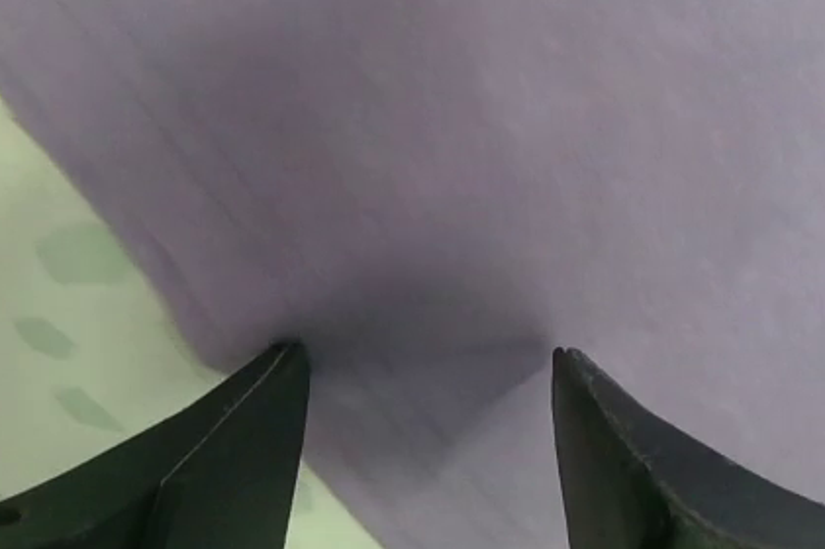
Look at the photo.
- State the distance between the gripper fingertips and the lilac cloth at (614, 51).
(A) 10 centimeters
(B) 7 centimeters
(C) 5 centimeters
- (B)
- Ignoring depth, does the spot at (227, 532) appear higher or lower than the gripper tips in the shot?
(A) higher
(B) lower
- (B)
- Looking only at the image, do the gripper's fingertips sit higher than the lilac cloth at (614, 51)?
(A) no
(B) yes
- (A)
